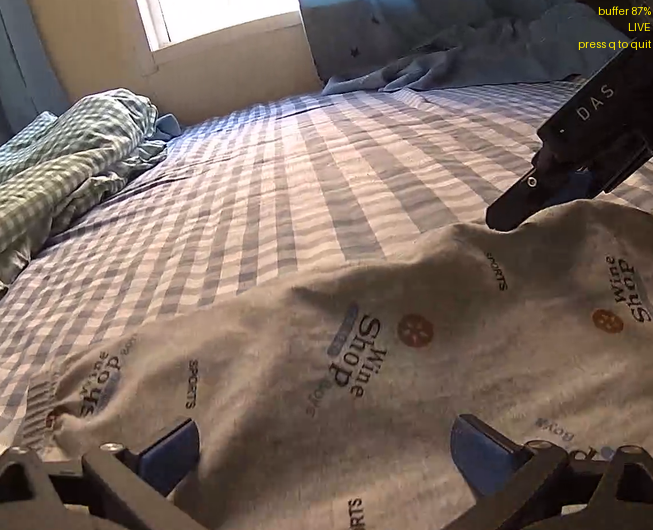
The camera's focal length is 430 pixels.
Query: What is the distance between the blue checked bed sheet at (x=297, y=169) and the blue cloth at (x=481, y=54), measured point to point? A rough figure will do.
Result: 34 in
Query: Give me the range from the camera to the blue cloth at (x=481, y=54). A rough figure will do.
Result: 41 in
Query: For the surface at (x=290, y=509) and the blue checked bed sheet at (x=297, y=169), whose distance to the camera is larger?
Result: the blue checked bed sheet at (x=297, y=169)
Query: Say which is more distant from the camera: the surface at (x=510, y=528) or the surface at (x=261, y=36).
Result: the surface at (x=261, y=36)
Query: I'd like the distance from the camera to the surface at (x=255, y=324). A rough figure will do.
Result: 8 in
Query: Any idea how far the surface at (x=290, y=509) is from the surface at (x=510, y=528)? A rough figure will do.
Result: 4 in
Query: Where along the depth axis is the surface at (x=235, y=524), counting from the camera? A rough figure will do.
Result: 5 in
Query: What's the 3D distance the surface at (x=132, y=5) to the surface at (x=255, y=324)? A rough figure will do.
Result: 54 in
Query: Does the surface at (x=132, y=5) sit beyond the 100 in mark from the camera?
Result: no
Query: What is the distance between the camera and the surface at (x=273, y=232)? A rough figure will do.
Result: 14 in
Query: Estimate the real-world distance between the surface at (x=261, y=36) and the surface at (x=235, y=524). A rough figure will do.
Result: 53 in
